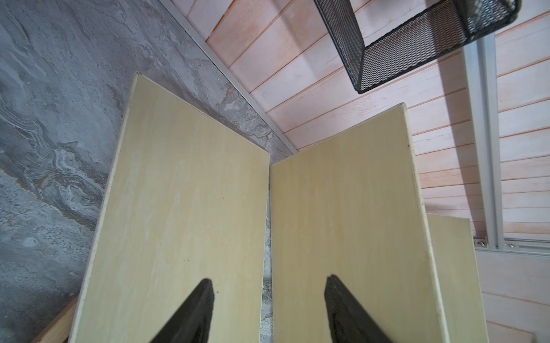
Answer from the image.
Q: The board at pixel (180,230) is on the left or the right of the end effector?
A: left
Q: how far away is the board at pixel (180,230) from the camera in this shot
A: 259 millimeters
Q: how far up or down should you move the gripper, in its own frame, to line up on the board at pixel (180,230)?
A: down 91 millimeters
